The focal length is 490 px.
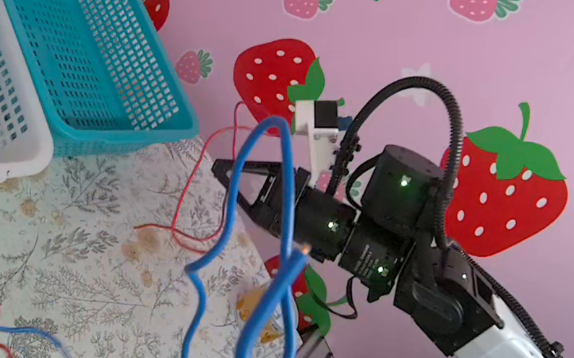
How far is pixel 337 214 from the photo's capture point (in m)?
0.486

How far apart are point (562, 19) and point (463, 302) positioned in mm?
455

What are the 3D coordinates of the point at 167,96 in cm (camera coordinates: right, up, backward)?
(-18.2, 11.6, -70.1)

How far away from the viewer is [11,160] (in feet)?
1.450

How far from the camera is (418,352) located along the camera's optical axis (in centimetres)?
85.5

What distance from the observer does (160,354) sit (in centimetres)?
59.1

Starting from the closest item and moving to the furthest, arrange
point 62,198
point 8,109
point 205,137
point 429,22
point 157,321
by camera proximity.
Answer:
1. point 8,109
2. point 62,198
3. point 157,321
4. point 429,22
5. point 205,137

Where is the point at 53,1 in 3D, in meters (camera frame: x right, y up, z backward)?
(-0.370, 0.261, -0.705)

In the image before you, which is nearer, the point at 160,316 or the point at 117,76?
the point at 160,316

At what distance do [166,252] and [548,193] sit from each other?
1.805 ft

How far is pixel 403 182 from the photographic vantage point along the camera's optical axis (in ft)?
1.451

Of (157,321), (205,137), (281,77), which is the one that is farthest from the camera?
(205,137)

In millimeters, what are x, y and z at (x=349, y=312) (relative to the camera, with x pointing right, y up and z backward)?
(102, -214, -896)

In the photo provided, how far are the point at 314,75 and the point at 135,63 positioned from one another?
1.030ft

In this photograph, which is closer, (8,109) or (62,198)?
(8,109)

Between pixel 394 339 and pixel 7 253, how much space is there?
0.628 m

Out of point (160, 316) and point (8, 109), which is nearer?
point (8, 109)

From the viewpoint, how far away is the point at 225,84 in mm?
932

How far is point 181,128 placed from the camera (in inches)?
25.49

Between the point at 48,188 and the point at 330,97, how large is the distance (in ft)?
1.594

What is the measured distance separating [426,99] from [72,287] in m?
0.572

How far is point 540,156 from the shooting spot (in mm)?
740

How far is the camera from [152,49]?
70.8 centimetres
